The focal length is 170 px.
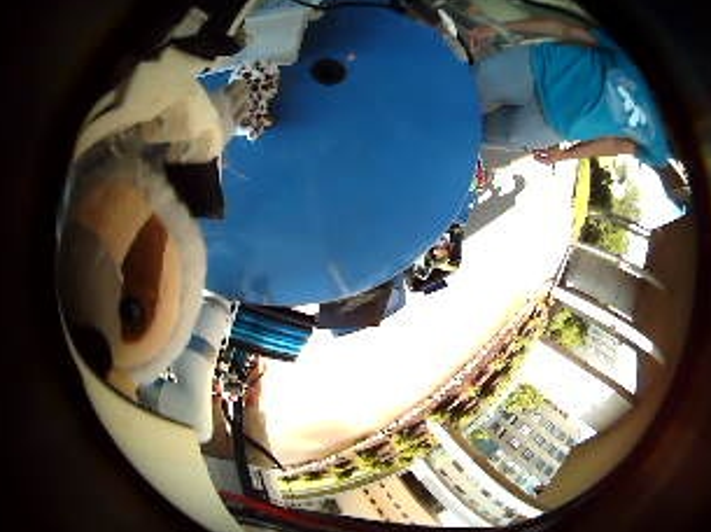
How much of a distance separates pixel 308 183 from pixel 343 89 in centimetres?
21.9

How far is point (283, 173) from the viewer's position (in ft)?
0.991

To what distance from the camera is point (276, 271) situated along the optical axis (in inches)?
14.71

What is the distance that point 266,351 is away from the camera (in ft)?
1.629

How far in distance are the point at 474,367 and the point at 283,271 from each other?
5.730m

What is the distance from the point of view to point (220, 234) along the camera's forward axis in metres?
0.302

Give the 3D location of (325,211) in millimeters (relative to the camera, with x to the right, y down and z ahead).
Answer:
(-66, -114, 361)

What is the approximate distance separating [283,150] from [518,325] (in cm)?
661.4

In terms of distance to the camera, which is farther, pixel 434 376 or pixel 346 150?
pixel 434 376

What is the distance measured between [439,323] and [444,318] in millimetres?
110

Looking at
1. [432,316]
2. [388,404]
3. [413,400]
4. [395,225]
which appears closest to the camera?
[395,225]

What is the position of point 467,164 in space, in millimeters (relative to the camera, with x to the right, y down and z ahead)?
(356, -322, 440)

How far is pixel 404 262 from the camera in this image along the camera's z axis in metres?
0.494

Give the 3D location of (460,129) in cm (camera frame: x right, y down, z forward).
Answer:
(31.1, -41.0, 37.9)

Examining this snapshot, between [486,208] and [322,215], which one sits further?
[486,208]

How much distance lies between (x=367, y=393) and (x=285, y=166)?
3.363 m

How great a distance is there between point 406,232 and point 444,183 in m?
0.190

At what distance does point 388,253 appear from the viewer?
46.1cm

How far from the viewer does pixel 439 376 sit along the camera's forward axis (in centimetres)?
350.2

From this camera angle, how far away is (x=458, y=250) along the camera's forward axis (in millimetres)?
1223

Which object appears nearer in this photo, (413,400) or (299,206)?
(299,206)

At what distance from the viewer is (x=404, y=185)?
0.398 metres

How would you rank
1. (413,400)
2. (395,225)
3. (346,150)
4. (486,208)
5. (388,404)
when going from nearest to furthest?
1. (346,150)
2. (395,225)
3. (486,208)
4. (388,404)
5. (413,400)
